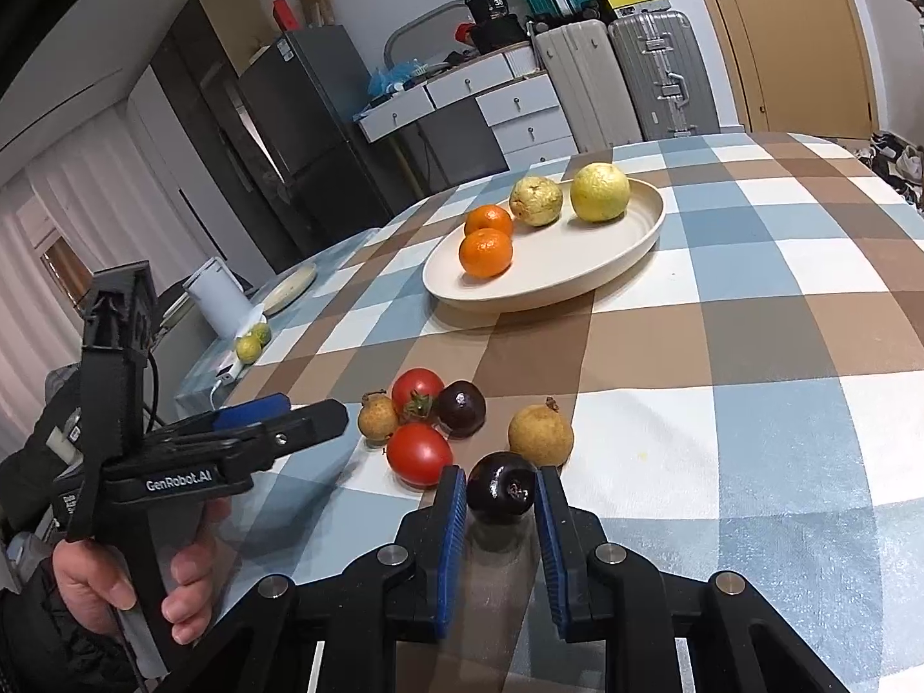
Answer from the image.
- Jaw opening for the dark purple fruit @ (x=459, y=404) (inches)? Just the number.
= 1.0
- Between the plate @ (x=567, y=258) and the dark purple fruit @ (x=459, y=404), how far is it (inches)? Just the number.
= 6.1
- From this vantage point, how far off is the plate @ (x=567, y=258) (inches)? Just the number.
= 11.1
